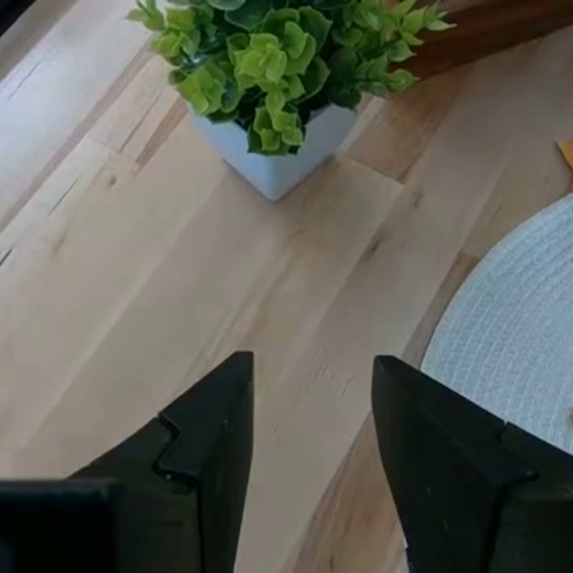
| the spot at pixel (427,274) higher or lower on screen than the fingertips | higher |
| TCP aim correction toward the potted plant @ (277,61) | 1.0 cm left, then 6.8 cm up |
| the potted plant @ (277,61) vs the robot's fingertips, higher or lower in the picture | higher |
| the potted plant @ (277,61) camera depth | 16.4 cm |
